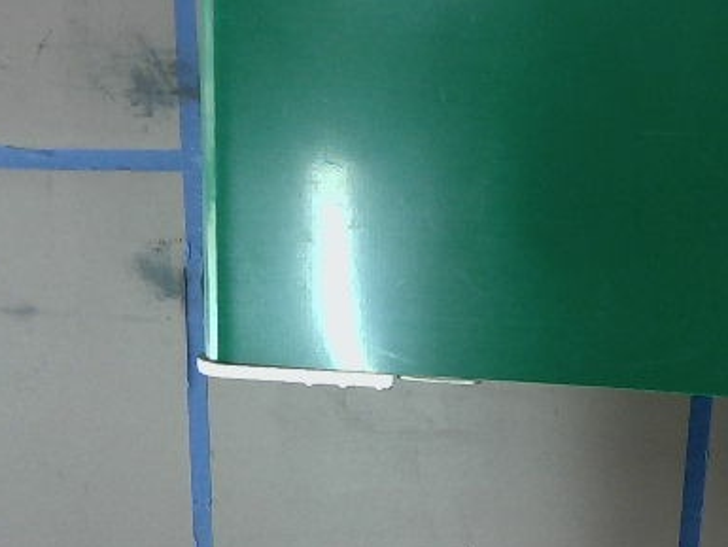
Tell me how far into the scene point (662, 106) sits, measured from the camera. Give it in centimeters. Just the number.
30.9

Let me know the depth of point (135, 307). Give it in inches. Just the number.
17.2

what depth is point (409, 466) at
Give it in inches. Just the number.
16.8

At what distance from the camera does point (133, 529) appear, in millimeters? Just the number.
464

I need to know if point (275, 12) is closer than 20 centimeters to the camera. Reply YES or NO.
NO.

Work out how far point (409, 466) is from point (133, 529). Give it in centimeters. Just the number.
14.9

